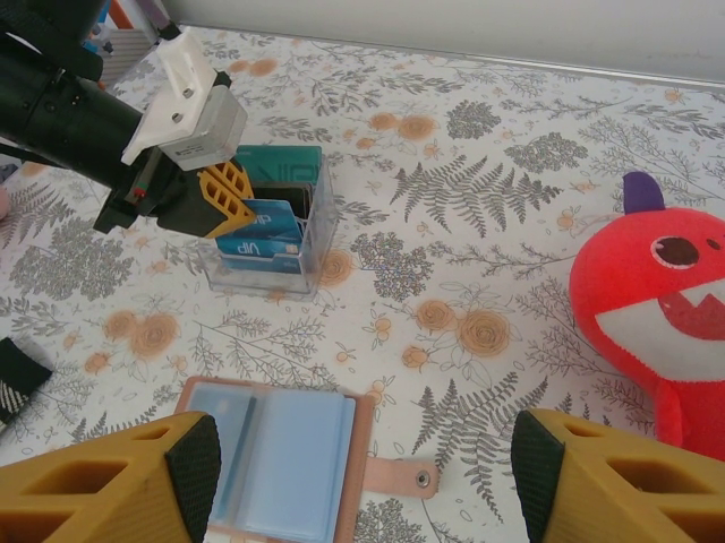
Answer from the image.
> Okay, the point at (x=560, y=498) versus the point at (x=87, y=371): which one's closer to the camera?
the point at (x=560, y=498)
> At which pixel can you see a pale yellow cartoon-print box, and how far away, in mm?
can't see any pale yellow cartoon-print box
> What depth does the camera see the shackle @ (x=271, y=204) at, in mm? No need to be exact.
not in frame
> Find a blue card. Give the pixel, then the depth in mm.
(x=269, y=232), 381 millimeters
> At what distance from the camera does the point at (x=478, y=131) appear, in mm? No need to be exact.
468 millimeters
